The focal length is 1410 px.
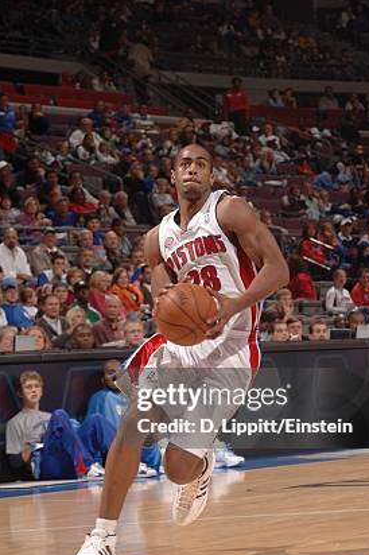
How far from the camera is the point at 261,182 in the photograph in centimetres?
2494

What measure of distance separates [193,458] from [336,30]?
30.2 metres

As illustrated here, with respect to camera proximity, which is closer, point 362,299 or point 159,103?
point 362,299

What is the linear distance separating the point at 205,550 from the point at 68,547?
0.86m

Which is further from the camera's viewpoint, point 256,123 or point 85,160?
point 256,123

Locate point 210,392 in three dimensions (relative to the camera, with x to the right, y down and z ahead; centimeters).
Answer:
(14, 62, 762)

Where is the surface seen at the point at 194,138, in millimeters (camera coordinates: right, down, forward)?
(175, -2411, 24411)

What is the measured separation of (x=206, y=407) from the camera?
757 cm

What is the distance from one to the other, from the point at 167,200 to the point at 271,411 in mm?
6477

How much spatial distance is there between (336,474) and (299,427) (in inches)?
103

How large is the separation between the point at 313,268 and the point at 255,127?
294 inches

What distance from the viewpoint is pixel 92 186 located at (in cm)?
2181

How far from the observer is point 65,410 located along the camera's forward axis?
13.3 metres

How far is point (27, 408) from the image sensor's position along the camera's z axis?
12874mm

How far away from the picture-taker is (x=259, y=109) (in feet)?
102

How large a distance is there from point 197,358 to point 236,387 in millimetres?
263

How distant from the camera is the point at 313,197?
2429 centimetres

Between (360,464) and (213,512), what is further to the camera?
(360,464)

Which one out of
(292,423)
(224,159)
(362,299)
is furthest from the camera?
(224,159)

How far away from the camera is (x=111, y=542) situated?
293 inches

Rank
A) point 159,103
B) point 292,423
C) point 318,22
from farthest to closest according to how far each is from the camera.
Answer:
point 318,22
point 159,103
point 292,423

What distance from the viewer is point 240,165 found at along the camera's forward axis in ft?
82.8

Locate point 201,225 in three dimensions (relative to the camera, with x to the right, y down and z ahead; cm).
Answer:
(9, -28, 769)
